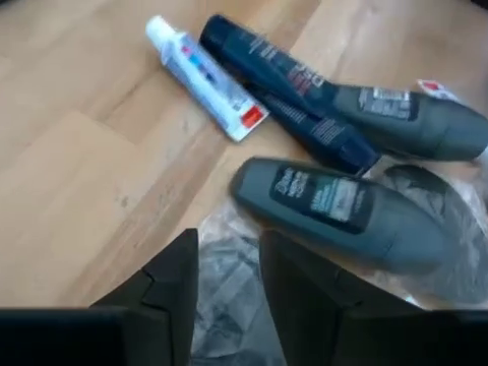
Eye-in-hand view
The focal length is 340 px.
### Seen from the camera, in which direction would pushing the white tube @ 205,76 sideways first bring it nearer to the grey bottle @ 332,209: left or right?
right

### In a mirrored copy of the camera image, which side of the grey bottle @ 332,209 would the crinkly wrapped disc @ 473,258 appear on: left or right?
left

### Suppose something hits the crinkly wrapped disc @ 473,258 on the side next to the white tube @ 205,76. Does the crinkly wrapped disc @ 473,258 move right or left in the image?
right

